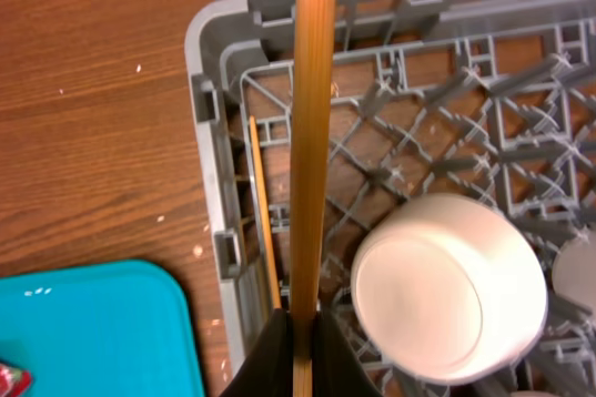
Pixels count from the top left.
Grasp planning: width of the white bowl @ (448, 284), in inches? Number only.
4.3

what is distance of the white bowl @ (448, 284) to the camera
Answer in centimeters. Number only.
19.4

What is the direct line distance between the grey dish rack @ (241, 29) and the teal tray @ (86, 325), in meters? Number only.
0.286

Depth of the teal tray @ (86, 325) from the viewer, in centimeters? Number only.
32.1

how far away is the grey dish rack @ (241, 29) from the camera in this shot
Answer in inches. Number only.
9.0

